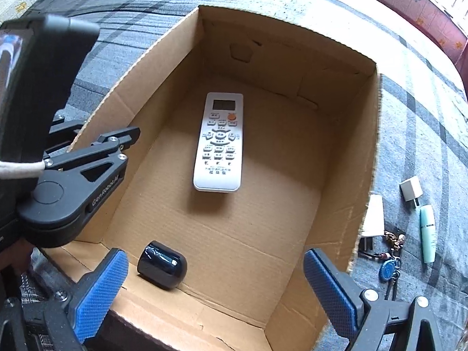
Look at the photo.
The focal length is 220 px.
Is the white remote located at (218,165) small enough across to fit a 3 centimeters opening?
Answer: No.
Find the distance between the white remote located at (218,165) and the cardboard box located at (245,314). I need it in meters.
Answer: About 0.161 meters.
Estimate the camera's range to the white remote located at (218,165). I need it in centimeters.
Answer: Around 21.8 centimeters.
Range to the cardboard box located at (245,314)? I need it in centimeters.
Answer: Around 19.7 centimeters.
